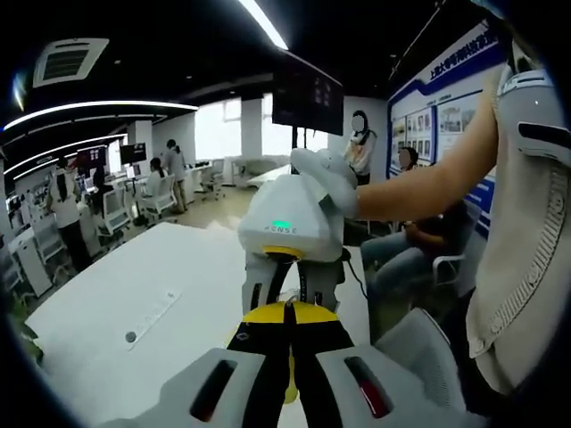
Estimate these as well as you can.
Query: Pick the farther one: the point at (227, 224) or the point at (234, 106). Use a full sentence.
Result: Of the pair the point at (227, 224) and the point at (234, 106), the one farther out is the point at (234, 106).
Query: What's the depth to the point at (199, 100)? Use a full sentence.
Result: The point at (199, 100) lies at roughly 4.32 m from the camera.
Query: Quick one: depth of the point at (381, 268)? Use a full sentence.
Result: The point at (381, 268) appears at a camera distance of 1.14 m.
